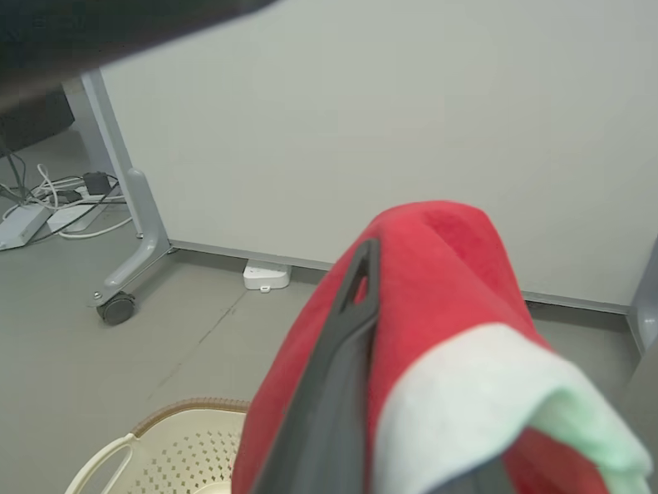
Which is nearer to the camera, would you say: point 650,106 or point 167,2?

Point 167,2.

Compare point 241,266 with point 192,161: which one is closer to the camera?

Point 192,161.

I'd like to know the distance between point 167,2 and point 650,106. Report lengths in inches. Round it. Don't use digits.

Twenty-three inches.

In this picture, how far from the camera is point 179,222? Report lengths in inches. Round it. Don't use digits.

Thirty-five inches.

